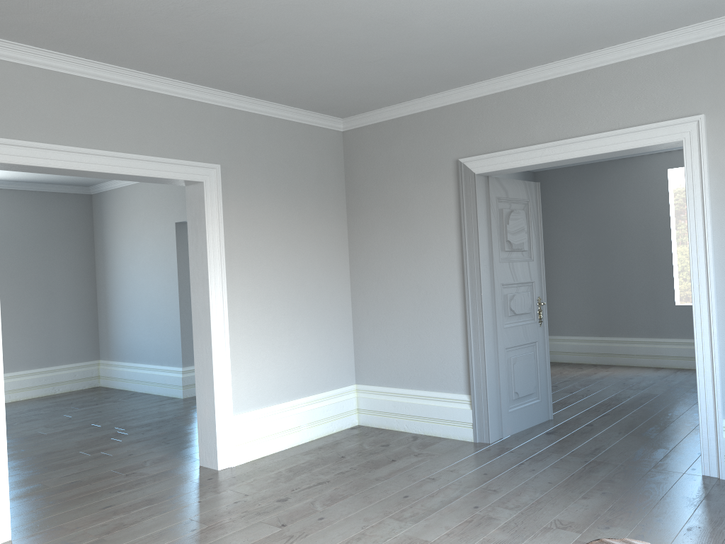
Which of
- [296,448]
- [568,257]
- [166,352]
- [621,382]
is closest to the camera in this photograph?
[296,448]

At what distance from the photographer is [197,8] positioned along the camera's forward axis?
3.20 m

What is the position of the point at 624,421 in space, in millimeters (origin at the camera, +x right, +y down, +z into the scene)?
(2198, 1283, 5261)

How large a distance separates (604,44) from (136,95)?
3066 millimetres

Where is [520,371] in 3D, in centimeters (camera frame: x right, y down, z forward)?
(129, 84, 512)

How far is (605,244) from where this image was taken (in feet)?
26.9

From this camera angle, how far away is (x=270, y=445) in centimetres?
483

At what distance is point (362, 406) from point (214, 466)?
5.00 ft

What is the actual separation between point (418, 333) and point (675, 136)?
2.41 m

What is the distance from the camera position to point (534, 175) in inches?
346

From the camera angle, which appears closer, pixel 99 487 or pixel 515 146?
pixel 99 487

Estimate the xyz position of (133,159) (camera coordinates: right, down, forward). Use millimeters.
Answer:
(-1487, -702, 4076)

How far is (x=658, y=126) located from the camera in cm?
395

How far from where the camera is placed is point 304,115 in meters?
5.29

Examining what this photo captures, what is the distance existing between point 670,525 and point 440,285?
2.42 meters

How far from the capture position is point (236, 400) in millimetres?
4654

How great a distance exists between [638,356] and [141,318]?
6.32 metres

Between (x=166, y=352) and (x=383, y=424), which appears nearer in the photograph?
(x=383, y=424)

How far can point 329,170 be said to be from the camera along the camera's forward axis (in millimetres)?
5555

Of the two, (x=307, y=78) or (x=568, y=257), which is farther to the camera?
(x=568, y=257)

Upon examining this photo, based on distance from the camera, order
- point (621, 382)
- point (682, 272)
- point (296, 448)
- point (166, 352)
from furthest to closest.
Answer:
1. point (682, 272)
2. point (166, 352)
3. point (621, 382)
4. point (296, 448)

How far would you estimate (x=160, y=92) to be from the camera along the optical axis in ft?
14.0

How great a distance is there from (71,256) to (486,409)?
6.20m
